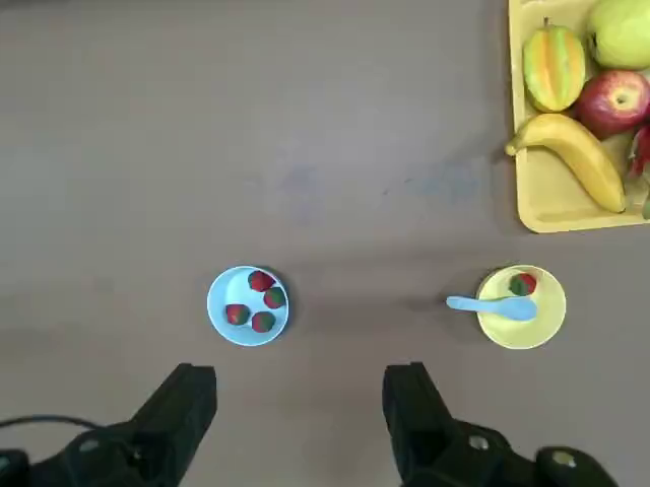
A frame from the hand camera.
**Question:** Camera-to-tabletop @ (306, 202) range? [metres] Return JSON.
**Answer:** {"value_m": 0.583}

**Question:** How far back from the lens is pixel (101, 242)? [metres] Return JSON.
**Answer:** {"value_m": 0.616}

**Question:** How distant is the tabletop @ (306, 202) from pixel (286, 323)? [metres] Return JSON.
**Answer:** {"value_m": 0.189}

**Question:** dist pixel (348, 293) to pixel (256, 271)? [metres] Return JSON.
**Answer:** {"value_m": 0.142}

**Question:** what depth is pixel (286, 323) at
[metres] Return JSON.
**Answer:** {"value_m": 0.611}

